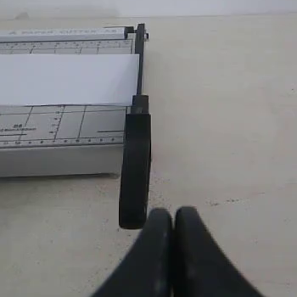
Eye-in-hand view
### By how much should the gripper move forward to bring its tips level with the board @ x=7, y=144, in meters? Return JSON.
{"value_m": 0.227}

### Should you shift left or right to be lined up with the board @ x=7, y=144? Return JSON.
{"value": "left"}

